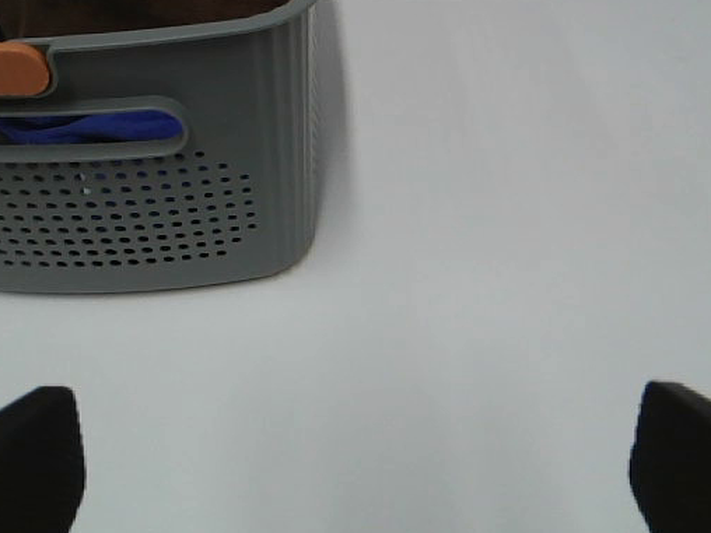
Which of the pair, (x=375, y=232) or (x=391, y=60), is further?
(x=391, y=60)

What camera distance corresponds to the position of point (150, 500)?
1.183 ft

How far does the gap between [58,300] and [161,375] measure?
92mm

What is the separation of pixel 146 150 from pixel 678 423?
0.29 m

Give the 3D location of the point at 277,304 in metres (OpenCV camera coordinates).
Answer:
(-0.049, 0.024, 0.439)

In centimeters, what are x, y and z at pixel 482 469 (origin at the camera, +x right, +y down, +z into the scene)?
(6.7, 10.8, 37.0)

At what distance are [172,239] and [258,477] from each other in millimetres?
141

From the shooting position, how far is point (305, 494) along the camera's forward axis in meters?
0.36

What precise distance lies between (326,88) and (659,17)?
326 mm

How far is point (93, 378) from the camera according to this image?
405 mm

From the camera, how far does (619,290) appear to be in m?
0.45

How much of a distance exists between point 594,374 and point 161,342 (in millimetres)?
258

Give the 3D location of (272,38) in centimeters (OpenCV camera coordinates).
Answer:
(-3.7, -10.2, 30.6)

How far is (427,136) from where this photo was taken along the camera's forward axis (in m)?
0.54

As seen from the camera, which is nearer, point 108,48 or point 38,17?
point 108,48

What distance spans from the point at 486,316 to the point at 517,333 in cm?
2.1

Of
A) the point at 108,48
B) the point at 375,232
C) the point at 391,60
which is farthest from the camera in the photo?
the point at 391,60

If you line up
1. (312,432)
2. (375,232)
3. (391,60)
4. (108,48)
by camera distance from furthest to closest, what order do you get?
(391,60) → (375,232) → (312,432) → (108,48)

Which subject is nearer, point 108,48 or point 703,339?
point 108,48

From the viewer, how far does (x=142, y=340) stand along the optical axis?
0.42 m

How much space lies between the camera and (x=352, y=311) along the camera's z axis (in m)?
0.43

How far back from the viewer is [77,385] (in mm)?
402

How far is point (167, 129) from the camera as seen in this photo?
1.103 feet
